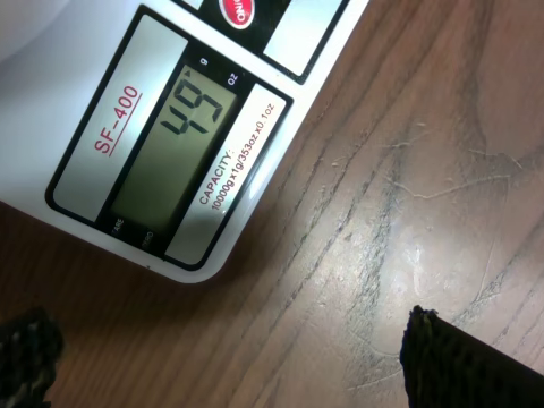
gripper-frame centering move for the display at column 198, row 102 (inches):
left by 0.4, up by 1.9
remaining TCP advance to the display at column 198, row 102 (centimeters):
5.2
